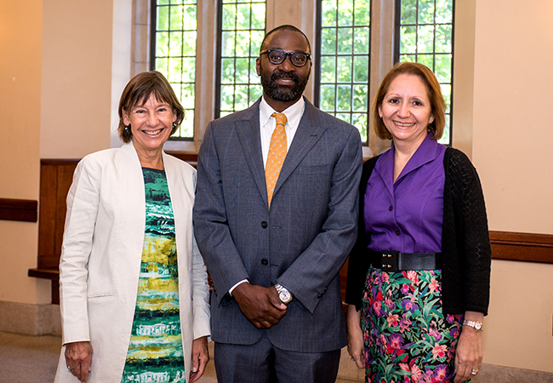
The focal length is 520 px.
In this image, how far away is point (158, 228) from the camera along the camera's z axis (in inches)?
76.0

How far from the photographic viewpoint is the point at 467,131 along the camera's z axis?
3768mm

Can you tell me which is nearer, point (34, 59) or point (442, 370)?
point (442, 370)

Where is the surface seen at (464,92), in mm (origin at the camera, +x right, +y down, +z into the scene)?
(1394, -737, 3896)

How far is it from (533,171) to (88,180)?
2824 mm

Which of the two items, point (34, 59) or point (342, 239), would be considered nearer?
point (342, 239)

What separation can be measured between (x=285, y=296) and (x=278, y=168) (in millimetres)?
468

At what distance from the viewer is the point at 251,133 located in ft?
6.51

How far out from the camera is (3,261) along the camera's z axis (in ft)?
15.6

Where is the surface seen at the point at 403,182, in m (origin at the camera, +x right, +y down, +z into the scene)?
(0.46, -0.03, 1.92)

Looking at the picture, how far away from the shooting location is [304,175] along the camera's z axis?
1.90 m

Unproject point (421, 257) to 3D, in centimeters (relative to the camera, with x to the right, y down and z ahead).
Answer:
(51, 23, 183)

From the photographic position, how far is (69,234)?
73.8 inches

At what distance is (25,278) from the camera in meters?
4.66

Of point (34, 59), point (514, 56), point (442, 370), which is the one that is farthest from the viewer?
point (34, 59)

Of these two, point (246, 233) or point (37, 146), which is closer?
point (246, 233)

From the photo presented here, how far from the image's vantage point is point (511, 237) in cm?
345

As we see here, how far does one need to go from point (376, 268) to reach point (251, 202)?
1.70 ft

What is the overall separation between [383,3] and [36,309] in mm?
4348

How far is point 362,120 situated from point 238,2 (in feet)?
6.24

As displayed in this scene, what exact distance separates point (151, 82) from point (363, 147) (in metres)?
3.56

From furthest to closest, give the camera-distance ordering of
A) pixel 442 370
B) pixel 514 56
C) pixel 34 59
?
pixel 34 59 > pixel 514 56 > pixel 442 370

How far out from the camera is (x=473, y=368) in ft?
5.79
